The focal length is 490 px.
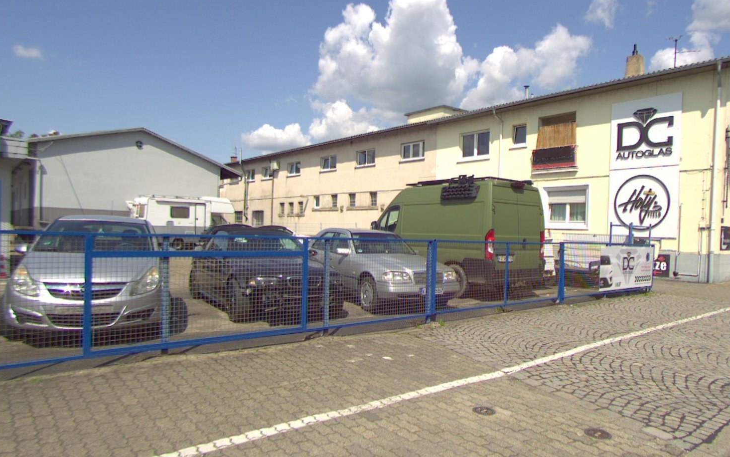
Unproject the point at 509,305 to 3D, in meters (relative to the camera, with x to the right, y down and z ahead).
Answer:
(2.84, 1.44, 9.59)

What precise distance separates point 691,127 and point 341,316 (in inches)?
620

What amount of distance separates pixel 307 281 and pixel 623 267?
9.00m

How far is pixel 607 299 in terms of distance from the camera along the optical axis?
1108 centimetres

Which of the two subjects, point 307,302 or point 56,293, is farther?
point 307,302

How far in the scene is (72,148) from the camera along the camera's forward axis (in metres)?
29.8

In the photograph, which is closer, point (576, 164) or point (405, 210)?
point (405, 210)

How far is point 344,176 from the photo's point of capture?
109 ft

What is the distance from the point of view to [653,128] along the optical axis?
59.4 feet

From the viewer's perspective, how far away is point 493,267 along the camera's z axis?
8524 millimetres

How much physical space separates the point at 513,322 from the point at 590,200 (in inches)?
552

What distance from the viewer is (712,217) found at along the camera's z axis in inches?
653

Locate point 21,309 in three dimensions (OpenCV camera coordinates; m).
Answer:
(-3.64, 0.83, 5.35)

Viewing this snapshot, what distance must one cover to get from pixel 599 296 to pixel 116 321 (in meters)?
10.2

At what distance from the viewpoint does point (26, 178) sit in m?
32.7

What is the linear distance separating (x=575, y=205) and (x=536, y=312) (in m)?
13.6

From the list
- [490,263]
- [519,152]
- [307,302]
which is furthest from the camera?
[519,152]

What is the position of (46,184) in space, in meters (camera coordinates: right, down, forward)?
(-18.25, -2.41, 29.01)

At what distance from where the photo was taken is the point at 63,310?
207 inches

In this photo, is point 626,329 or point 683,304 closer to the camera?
point 626,329

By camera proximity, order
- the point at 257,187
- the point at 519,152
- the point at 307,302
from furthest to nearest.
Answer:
the point at 257,187
the point at 519,152
the point at 307,302

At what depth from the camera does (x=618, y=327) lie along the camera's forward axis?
7.62 metres

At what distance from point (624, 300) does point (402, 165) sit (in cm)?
1885
